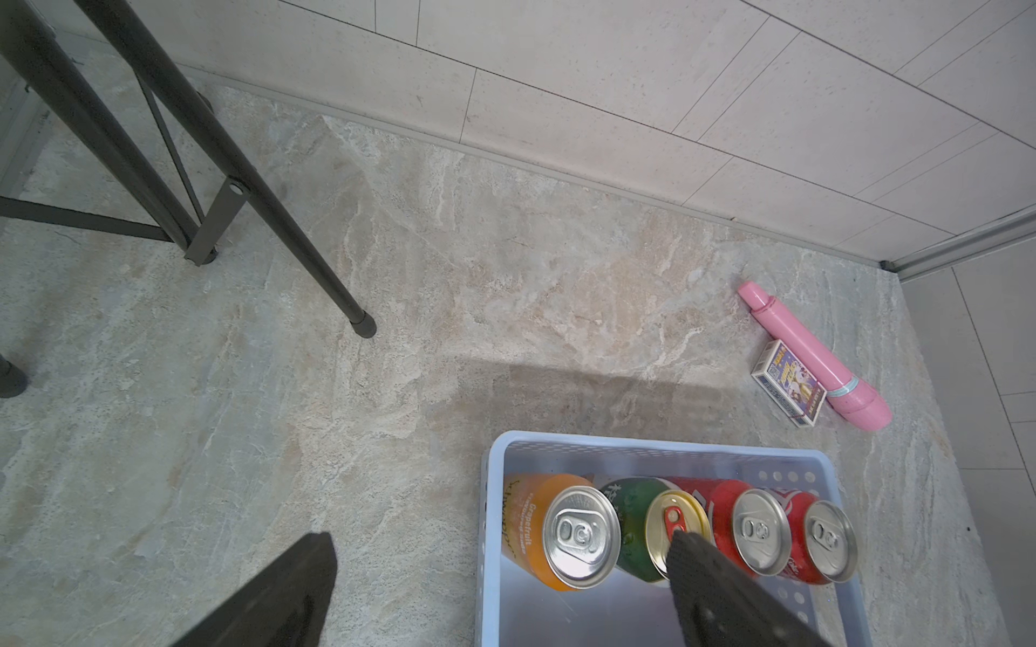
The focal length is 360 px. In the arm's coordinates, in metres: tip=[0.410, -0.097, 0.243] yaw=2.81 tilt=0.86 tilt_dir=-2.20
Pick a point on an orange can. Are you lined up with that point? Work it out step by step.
Orange can: pixel (559, 517)
Where the gripper would land if lowered vertically: (415, 497)
Gap right in the picture ≈ 0.073 m
Gap up in the picture ≈ -0.007 m
Picture right, in the arm's axes = (cos(yaw), sin(yaw)) = (cos(2.81), sin(2.81)) = (-0.946, 0.326)
Picture up, in the arm's axes = (-sin(yaw), cos(yaw)) = (-0.326, -0.946)
Move = gap right * picture right + gap up * picture up = 0.073 * (-0.946, 0.326) + (-0.007) * (-0.326, -0.946) = (-0.067, 0.030) m
Goal = tip + move = (0.410, -0.097) + (-0.067, 0.030) = (0.343, -0.067) m
Distance to move = sqrt((-0.067)^2 + 0.030^2) = 0.073 m
Lined up (within 0.02 m)? 0.073 >= 0.02, so no
